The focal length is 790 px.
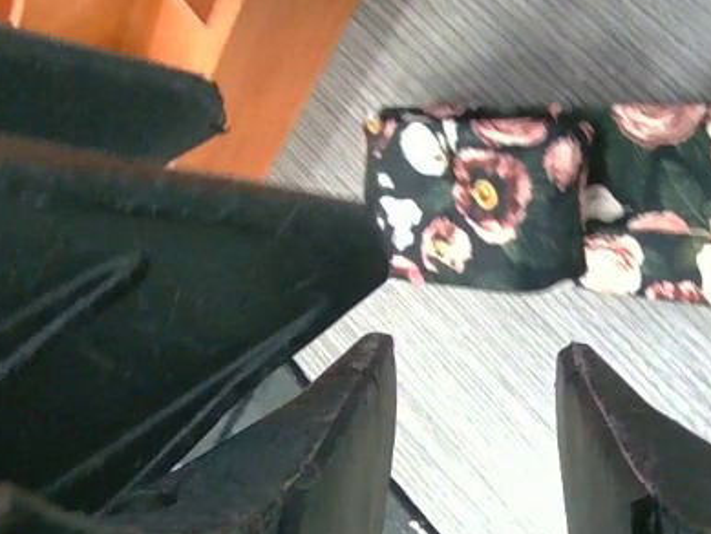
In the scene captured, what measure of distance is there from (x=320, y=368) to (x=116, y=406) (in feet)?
0.691

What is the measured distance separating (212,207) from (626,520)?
0.196 ft

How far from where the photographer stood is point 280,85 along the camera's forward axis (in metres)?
0.259

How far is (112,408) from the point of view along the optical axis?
0.105 m

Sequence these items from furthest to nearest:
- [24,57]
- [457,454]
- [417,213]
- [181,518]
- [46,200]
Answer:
[457,454]
[417,213]
[24,57]
[46,200]
[181,518]

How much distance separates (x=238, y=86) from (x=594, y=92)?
10.7 centimetres

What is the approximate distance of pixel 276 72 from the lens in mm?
251

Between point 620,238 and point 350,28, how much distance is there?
11.2 centimetres

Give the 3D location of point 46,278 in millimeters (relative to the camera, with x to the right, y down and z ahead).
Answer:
(-33, 1, 94)

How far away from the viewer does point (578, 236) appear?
181 millimetres

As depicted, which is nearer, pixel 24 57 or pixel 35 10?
pixel 24 57

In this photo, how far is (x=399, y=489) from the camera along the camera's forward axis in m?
0.305

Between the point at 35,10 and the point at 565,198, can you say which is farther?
the point at 35,10

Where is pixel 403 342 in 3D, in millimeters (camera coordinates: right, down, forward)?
(18, 27, 279)

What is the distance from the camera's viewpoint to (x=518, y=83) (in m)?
0.218

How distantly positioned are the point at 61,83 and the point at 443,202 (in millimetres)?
86

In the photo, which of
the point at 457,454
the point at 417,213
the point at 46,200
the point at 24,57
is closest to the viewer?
the point at 46,200

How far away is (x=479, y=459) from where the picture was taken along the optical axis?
271mm

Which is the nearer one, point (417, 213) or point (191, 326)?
point (191, 326)

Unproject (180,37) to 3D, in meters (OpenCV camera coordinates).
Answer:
(-0.063, -0.086, 0.308)

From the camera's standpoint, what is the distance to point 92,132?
0.570 feet

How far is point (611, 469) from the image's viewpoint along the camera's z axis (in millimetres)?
81
